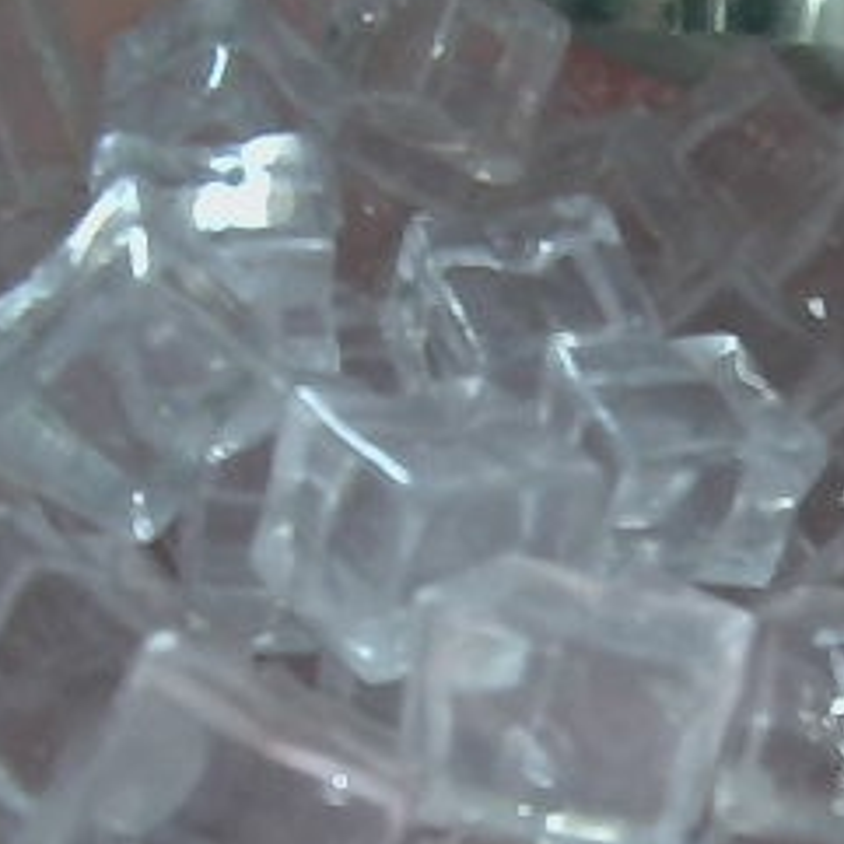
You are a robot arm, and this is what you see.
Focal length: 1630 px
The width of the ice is 1 in.
